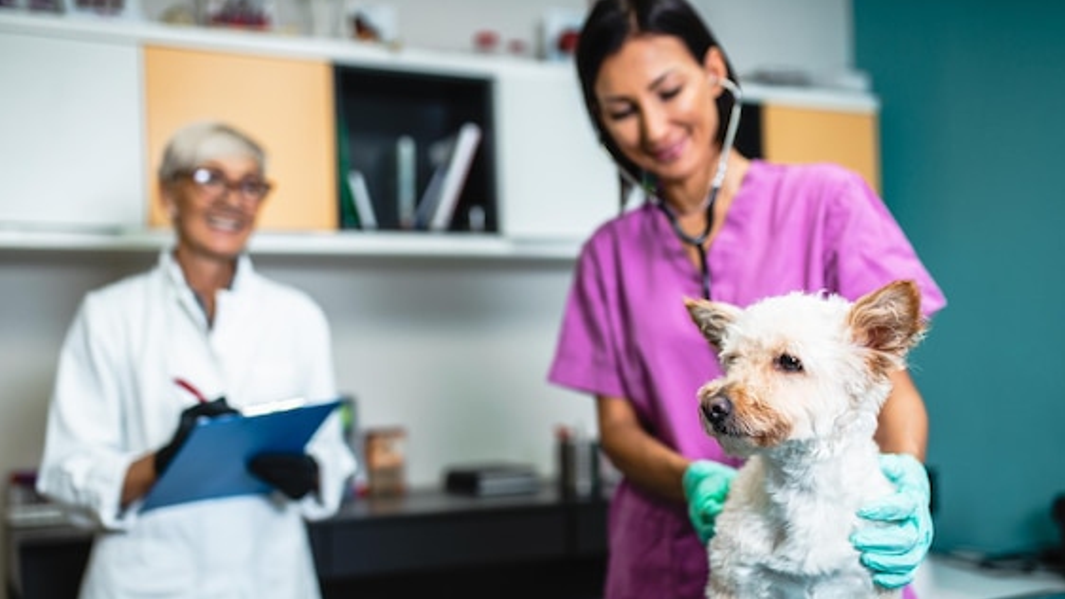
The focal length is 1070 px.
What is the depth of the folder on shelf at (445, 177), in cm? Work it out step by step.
Opposite edges: (468, 122), (429, 229)
True span ≈ 31.1 cm
Apparent span = sqrt((468 - 429)^2 + (229 - 122)^2) = 114 px
Depth = focal length * true span / apparent span = 1070 * 31.1 / 114 = 291.9 cm
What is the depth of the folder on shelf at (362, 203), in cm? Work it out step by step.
Opposite edges: (352, 170), (370, 229)
True span ≈ 16.3 cm
Apparent span = sqrt((370 - 352)^2 + (229 - 170)^2) = 62 px
Depth = focal length * true span / apparent span = 1070 * 16.3 / 62 = 281.3 cm
